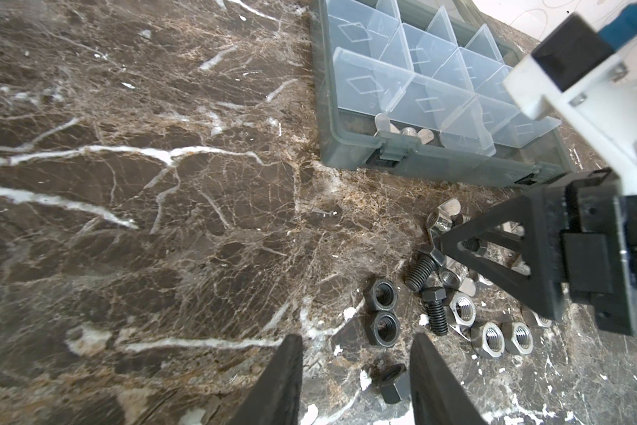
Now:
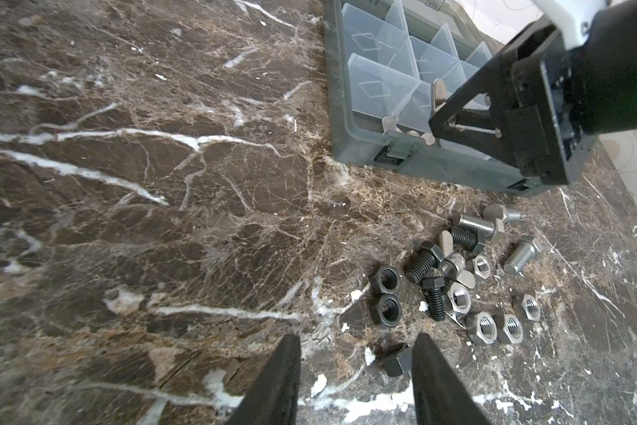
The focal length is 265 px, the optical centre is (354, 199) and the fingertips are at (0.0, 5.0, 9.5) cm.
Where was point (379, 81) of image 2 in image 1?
[370, 76]
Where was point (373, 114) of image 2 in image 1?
[365, 112]
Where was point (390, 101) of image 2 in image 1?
[383, 96]
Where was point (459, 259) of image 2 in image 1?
[460, 267]
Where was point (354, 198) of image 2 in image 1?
[346, 205]
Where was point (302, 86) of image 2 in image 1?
[287, 85]
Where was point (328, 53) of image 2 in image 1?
[315, 47]
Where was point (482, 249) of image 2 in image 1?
[486, 252]
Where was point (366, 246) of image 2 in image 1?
[360, 258]
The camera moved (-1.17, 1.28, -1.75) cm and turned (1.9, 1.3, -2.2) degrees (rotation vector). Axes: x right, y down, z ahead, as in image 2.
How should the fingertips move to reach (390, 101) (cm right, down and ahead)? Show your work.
Match in image 1: (383, 96)
Lens distortion: small
Without the rotation = (383, 96) rotated by (-1.9, -1.3, 2.2) degrees = (380, 107)
Parallax in x = 380 − 390 = -10 px
Pixels from centre = 380 − 354 = 26 px
Depth = (focal length × move right − pixels from centre × move ahead) / parallax = (265 × (-1.17) − 26 × (-1.75)) / (-10) = (-310.05 − (-45.5)) / (-10) = -264.55 / (-10) = 26.5 cm
Right of the camera ≈ 3.6 cm
Down from the camera ≈ -9.2 cm
From the fingertips = (right, down, depth) − fingertips = (3.6, -9.2, 26.5) − (0.0, 5.0, 9.5) = (3.6, -14.2, 17.0) cm
Between the fingers? no
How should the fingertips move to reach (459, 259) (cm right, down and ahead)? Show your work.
Match in image 1: (460, 267)
Lens distortion: small
Without the rotation = (460, 267) rotated by (-1.9, -1.3, 2.2) degrees = (451, 280)
Parallax in y = 280 − 259 = 21 px
Pixels from centre = 280 − 199 = 81 px
Depth = (focal length × move down − pixels from centre × move ahead) / parallax = (265 × 1.28 − 81 × (-1.75)) / 21 = (339.2 − (-141.75)) / 21 = 480.95 / 21 = 22.9 cm
Right of the camera ≈ 9.0 cm
Down from the camera ≈ 4.8 cm
From the fingertips = (right, down, depth) − fingertips = (9.0, 4.8, 22.9) − (0.0, 5.0, 9.5) = (9.0, -0.2, 13.4) cm
Between the fingers? no
